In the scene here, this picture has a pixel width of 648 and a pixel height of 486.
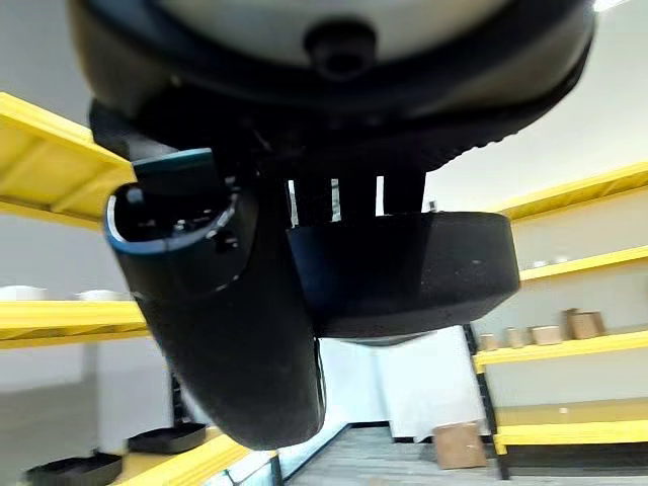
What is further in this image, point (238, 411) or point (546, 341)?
point (546, 341)

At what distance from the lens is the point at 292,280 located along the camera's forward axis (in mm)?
73

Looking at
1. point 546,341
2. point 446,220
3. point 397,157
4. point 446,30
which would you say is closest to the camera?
point 446,30

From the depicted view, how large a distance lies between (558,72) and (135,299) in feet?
0.30

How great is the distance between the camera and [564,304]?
1.49 meters

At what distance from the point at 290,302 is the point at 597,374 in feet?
6.32

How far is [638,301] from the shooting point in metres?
1.37

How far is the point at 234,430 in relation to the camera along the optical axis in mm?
87

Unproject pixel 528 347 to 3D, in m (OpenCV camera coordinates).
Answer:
(0.905, 0.411, 1.349)

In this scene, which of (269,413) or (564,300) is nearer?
(269,413)

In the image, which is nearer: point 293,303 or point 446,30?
point 446,30

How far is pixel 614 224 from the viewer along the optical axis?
4.639 feet

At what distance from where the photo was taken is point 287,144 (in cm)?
6.1

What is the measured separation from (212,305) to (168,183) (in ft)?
0.09

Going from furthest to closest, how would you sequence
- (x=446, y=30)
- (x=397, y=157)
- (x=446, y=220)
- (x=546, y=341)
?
1. (x=546, y=341)
2. (x=446, y=220)
3. (x=397, y=157)
4. (x=446, y=30)

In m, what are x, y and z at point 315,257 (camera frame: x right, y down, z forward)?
(-0.003, 0.001, 0.090)

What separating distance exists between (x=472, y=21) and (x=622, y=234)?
1.92 m

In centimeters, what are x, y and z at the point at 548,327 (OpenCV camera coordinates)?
(97.8, 31.5, 132.4)

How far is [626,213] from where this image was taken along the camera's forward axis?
139.9cm

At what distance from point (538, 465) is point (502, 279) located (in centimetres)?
171.2

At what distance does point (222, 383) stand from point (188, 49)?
0.231 feet

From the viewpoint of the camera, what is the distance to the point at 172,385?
3.564 feet

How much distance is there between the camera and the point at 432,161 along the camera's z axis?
7.0 cm
